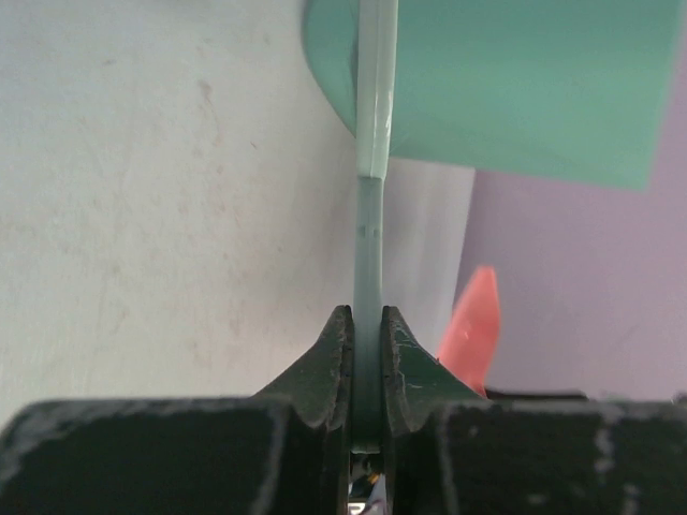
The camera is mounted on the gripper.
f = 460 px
Operator: depth of the spot at pixel <609, 473>
a) 3.1 centimeters
b) 1.4 centimeters
Robot: a
Operator: depth of the spot at pixel <279, 329>
a) 66.1 centimeters
b) 41.0 centimeters
Robot: b
Operator: depth of the spot at pixel <129, 296>
a) 19.9 centimeters
b) 28.2 centimeters
Robot: b
Operator: depth of the spot at pixel <386, 278>
a) 58.0 centimeters
b) 81.8 centimeters
Robot: a
Operator: depth of the spot at pixel <399, 217>
a) 160.0 centimeters
b) 266.7 centimeters
c) 57.6 centimeters
d) 96.0 centimeters
Robot: c
Operator: depth of the spot at pixel <275, 275>
a) 39.3 centimeters
b) 21.7 centimeters
Robot: a
Operator: Depth estimate for the spot at pixel <557, 227>, please.
a) 77.8 centimeters
b) 120.8 centimeters
Robot: a
